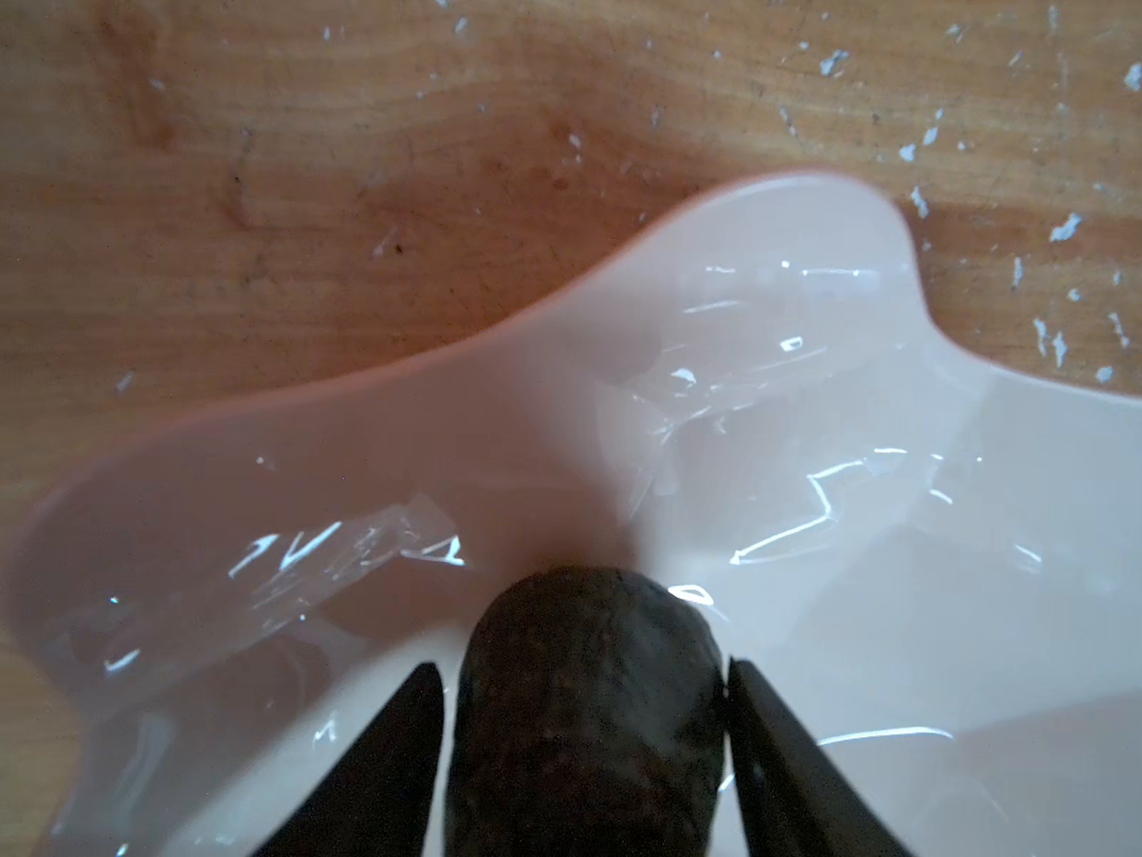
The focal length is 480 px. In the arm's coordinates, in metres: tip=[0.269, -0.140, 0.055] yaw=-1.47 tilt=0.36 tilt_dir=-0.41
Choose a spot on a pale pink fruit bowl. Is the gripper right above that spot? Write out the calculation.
Pale pink fruit bowl: pixel (929, 528)
Going straight down, the gripper lands at: (548, 574)
Offset right in the image ≈ 0.090 m
Offset up in the image ≈ 0.020 m
Image right, in the arm's axes = (cos(yaw), sin(yaw)) = (cos(-1.47), sin(-1.47)) = (0.101, -0.995)
Image up, in the arm's axes = (-sin(yaw), cos(yaw)) = (0.995, 0.101)
Move = offset right × image right + offset up × image up = 0.090 × (0.101, -0.995) + 0.020 × (0.995, 0.101) = (0.029, -0.088) m
New position = tip + move = (0.269, -0.140) + (0.029, -0.088) = (0.298, -0.228) m
Length of the move = √(0.029² + (-0.088)²) = 0.093 m
Lined up (within 0.02 m)? 0.093 ≥ 0.02, so no
